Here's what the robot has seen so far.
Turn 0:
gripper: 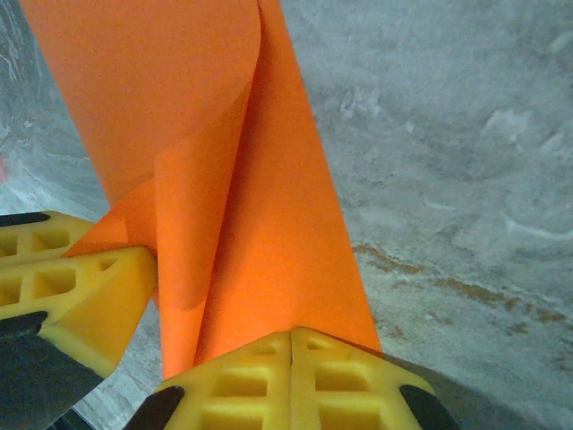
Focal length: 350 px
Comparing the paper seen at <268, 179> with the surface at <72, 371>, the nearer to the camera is the paper seen at <268, 179>.
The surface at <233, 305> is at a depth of 10 cm.
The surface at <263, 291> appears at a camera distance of 9 cm.
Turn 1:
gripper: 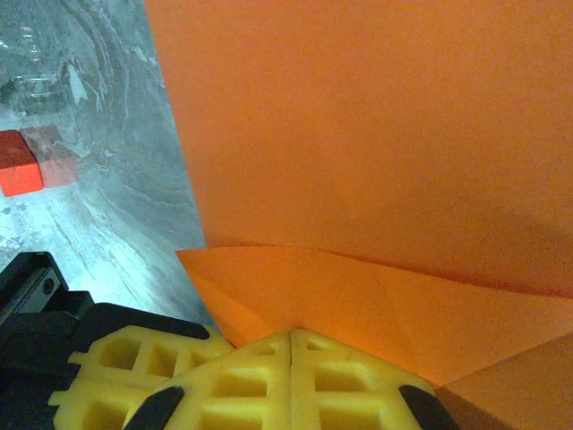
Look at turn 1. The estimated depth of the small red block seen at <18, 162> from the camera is 30 cm.
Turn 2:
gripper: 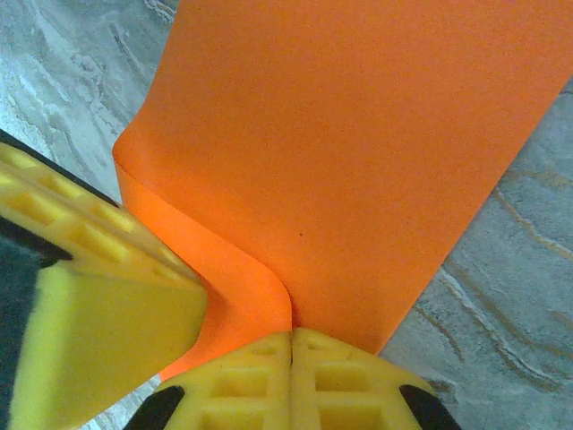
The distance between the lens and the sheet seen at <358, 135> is 8 cm.
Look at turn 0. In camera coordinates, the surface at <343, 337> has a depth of 8 cm.
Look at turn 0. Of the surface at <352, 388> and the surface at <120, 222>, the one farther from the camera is the surface at <120, 222>.
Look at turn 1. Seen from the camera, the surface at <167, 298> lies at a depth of 16 cm.
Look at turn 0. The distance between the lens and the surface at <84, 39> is 11 cm.
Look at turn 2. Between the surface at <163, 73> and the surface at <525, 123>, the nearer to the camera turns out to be the surface at <525, 123>.
